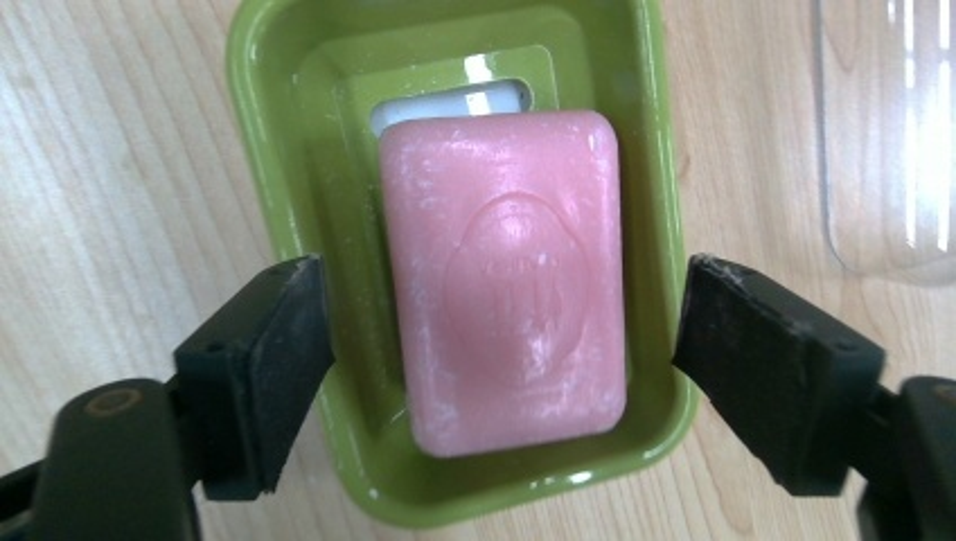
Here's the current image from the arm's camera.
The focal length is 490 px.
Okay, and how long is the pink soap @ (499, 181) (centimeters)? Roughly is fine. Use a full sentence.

The real-world length of the pink soap @ (499, 181) comes to approximately 7 centimeters.

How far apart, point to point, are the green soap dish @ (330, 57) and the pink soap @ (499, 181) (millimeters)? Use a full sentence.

The 3D distance between the green soap dish @ (330, 57) and the pink soap @ (499, 181) comes to 52 millimeters.

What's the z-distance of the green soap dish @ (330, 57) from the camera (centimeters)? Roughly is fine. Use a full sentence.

The green soap dish @ (330, 57) appears at a camera distance of 11 centimeters.

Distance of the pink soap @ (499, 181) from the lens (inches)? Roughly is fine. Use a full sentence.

The pink soap @ (499, 181) lies at roughly 4 inches from the camera.

